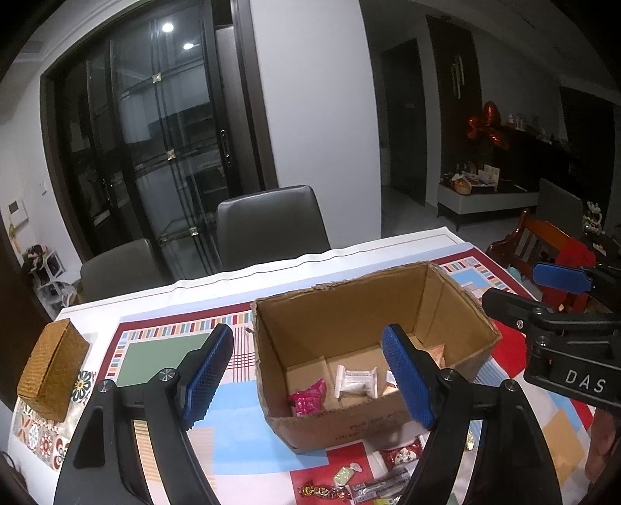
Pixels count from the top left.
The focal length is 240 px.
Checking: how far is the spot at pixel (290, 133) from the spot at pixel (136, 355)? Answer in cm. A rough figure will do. around 114 cm
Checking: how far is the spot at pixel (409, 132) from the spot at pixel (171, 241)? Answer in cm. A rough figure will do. around 286 cm
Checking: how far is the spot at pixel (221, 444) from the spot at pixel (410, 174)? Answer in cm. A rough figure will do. around 326 cm
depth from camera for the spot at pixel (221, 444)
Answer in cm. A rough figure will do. around 24 cm
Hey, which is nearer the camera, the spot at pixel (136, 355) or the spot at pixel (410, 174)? the spot at pixel (136, 355)
